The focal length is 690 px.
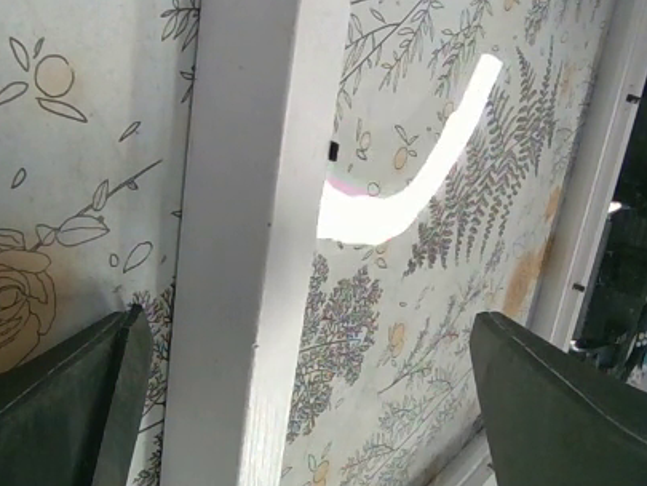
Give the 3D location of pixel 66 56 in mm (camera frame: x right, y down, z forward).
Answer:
(-45, -33, 119)

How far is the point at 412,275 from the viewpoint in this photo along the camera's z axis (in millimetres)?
273

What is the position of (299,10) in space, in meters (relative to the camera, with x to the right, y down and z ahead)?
(-0.005, -0.044, 0.128)

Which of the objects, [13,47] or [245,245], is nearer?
[13,47]

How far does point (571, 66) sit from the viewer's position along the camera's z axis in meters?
0.36

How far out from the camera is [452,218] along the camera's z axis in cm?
28.9

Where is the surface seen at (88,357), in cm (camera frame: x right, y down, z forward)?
(-3.8, 1.9, 11.1)

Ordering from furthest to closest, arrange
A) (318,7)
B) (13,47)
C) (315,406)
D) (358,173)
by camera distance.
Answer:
(315,406) > (358,173) > (318,7) > (13,47)

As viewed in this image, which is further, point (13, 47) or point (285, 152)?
point (285, 152)

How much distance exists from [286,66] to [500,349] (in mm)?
66

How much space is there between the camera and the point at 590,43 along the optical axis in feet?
1.23

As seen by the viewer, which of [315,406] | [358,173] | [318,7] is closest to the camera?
[318,7]

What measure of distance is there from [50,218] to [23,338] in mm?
24

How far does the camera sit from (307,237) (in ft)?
0.50

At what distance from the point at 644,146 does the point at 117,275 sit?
1.364 ft

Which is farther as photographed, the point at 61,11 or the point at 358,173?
the point at 358,173

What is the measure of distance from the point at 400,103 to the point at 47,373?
152 millimetres

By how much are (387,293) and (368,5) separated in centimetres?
11.0

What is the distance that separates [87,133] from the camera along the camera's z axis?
12.8cm

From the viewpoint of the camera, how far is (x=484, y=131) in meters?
0.29

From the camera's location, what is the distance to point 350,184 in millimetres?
213

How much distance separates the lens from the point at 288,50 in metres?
0.13

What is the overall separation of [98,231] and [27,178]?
2.0cm
